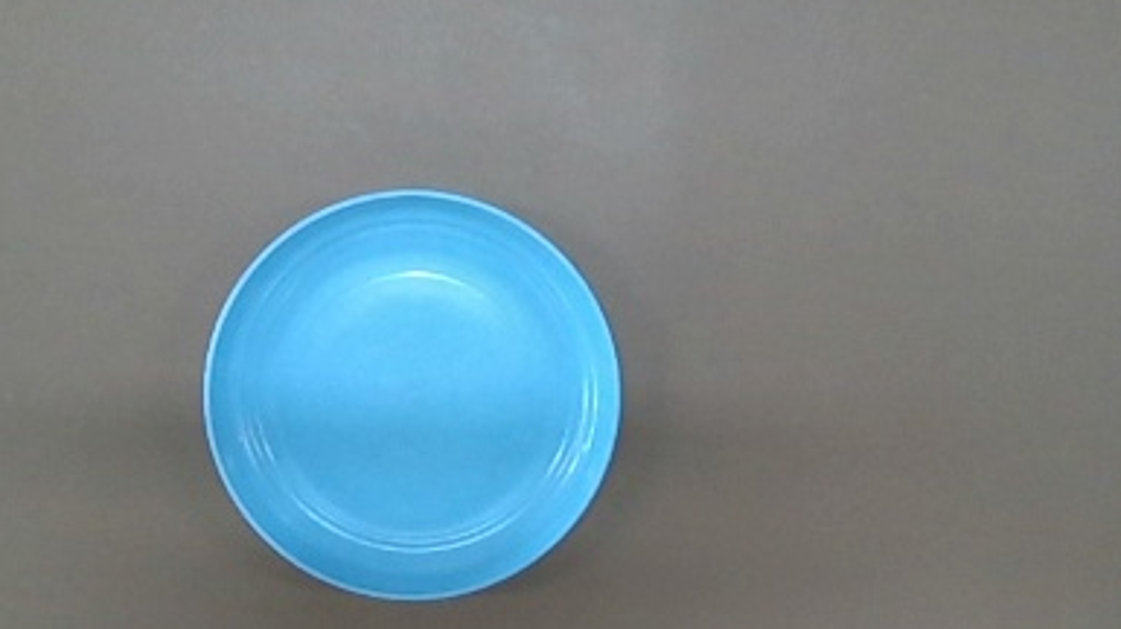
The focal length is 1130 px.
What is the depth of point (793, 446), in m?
0.57
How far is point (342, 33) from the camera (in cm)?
53.7
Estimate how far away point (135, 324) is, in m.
0.55
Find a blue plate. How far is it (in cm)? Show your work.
Pixel: (412, 394)
Edges: (205, 396), (618, 396)
Size in pixels = 618 - 205 = 413 px
Actual size ≈ 19.6 cm
Distance from the camera = focal length × actual size / size in pixels = 1130 × 19.6 / 413 = 53.6 cm
